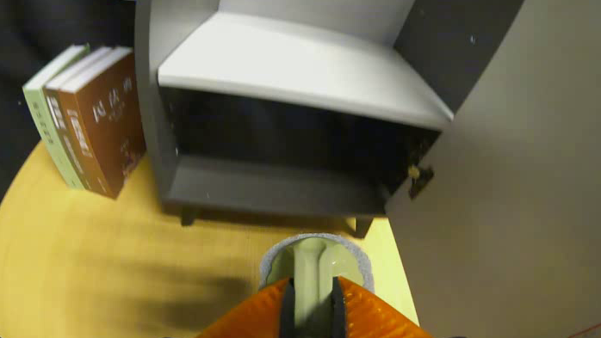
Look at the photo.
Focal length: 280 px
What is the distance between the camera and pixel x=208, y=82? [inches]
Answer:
around 9.6 inches
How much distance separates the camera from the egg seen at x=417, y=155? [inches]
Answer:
not found
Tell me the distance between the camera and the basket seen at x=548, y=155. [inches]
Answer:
not in the image
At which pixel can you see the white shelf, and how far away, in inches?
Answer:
x=296, y=68, 11.9 inches
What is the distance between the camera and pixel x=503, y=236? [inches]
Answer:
around 8.5 inches
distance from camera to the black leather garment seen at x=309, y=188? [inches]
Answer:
not found
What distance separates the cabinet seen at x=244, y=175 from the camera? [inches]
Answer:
around 16.5 inches
